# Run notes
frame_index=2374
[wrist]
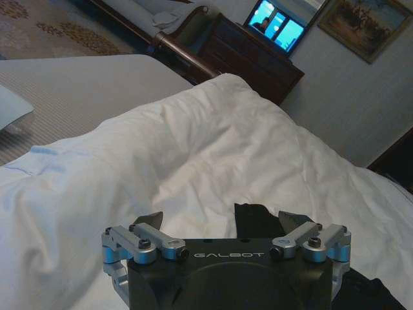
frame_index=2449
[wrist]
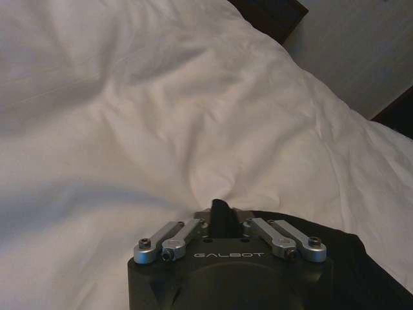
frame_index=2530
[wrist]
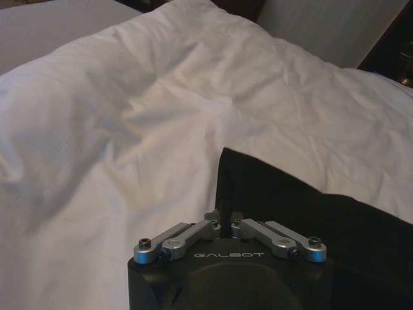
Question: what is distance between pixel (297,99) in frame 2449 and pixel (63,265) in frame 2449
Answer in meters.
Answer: 0.60m.

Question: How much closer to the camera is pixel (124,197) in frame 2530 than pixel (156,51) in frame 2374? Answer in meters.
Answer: 1.35m.

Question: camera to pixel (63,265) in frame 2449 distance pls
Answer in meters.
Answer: 0.13m.

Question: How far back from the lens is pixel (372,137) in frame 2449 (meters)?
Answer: 0.95m.

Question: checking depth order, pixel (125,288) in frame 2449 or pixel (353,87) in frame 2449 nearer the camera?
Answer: Pixel (125,288) in frame 2449.

